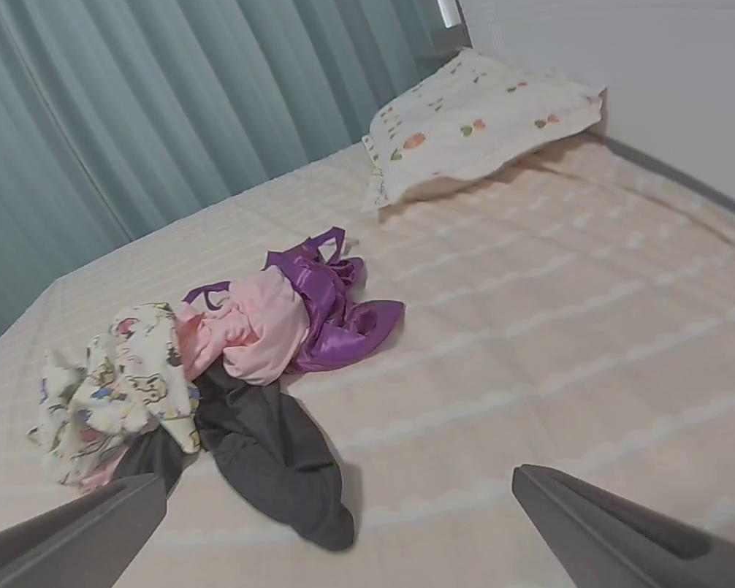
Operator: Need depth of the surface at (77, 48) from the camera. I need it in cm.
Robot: It's 115.1 cm away.
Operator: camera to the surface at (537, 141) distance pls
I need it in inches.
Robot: Roughly 23.0 in from the viewpoint.
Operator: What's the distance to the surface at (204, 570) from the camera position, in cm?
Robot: 25.7 cm or so.
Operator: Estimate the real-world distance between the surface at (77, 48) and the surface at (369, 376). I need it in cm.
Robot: About 184.1 cm, straight-line.
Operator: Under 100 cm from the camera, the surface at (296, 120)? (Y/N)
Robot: N
